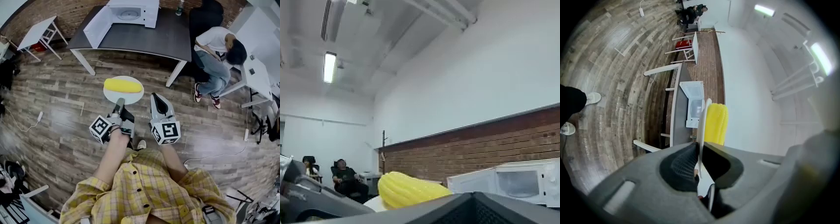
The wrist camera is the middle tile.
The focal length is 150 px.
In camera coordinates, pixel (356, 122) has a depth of 16ft.
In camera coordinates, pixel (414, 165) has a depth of 9ft.
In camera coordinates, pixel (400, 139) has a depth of 10ft.
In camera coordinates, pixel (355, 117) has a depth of 16ft.
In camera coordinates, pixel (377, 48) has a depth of 10ft.
